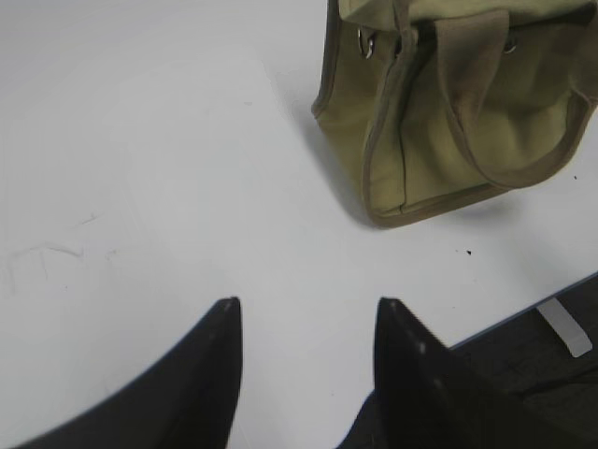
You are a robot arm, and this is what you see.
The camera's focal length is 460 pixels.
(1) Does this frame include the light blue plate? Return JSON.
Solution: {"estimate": false}
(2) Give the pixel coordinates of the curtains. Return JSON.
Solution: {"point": null}
